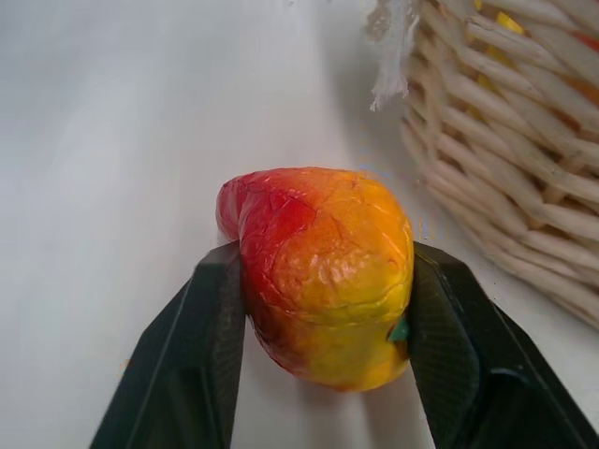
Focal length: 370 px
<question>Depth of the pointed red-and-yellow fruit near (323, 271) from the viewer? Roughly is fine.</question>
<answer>3 inches</answer>
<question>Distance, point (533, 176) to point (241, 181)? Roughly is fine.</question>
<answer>3 inches</answer>
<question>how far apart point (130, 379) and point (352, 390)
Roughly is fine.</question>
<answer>2 inches</answer>
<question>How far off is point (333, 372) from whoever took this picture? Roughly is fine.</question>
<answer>3 inches</answer>
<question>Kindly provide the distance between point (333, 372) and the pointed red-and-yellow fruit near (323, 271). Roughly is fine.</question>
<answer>1 inch</answer>
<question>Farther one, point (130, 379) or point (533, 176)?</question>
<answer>Point (533, 176)</answer>
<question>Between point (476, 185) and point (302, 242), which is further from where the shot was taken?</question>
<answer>Point (476, 185)</answer>
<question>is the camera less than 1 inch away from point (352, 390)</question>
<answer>No</answer>
